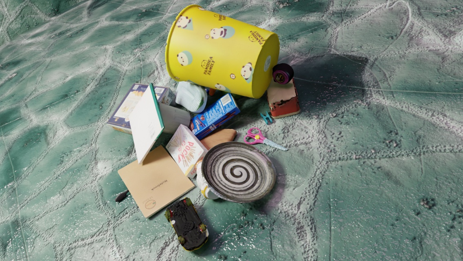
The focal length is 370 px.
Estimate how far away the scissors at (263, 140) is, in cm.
99.6
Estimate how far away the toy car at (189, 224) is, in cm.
85.3
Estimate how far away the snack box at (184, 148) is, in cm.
103.4
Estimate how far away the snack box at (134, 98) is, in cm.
125.2
